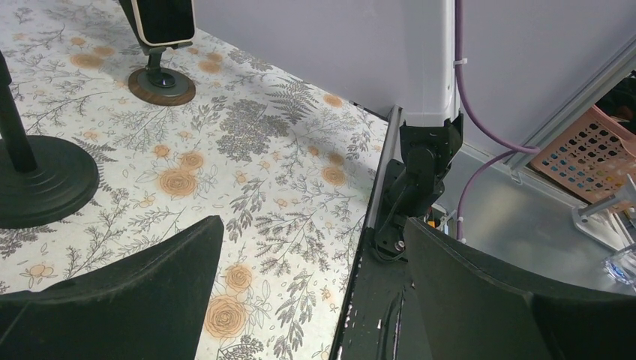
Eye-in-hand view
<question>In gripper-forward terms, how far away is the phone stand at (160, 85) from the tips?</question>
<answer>~335 mm</answer>
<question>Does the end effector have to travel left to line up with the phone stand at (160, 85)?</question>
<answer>yes</answer>
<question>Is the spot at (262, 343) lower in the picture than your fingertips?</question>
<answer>yes</answer>
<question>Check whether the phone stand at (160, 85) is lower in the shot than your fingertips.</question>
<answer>no</answer>
